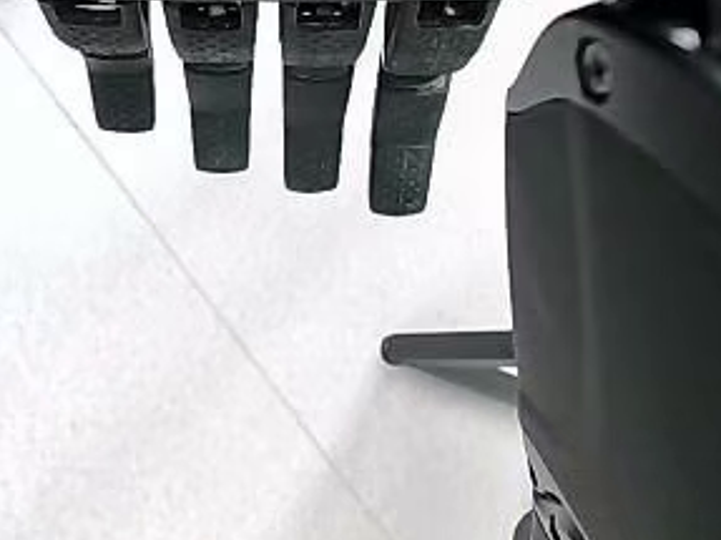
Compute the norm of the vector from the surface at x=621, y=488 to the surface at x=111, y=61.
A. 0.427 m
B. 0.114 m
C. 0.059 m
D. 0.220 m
B
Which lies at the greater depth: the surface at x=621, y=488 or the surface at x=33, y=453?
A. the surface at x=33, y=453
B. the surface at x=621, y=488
A
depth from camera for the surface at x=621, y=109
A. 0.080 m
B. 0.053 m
A
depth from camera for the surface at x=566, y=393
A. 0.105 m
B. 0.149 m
A
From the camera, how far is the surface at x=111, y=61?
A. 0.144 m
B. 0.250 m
A
